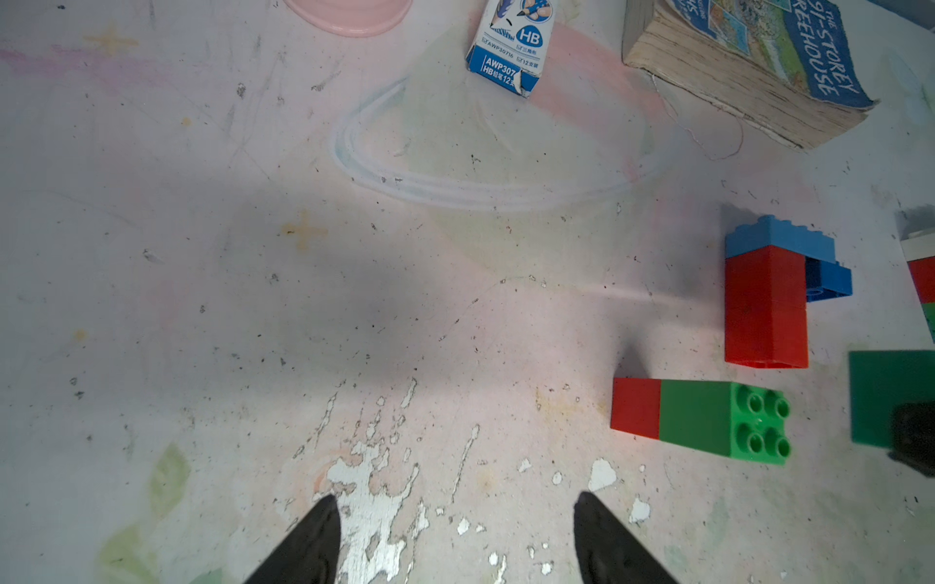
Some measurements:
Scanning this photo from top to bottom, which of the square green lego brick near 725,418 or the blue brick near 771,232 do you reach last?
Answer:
the square green lego brick
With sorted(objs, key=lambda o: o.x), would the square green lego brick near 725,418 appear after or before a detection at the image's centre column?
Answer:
after
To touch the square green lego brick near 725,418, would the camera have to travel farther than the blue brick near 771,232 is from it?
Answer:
no
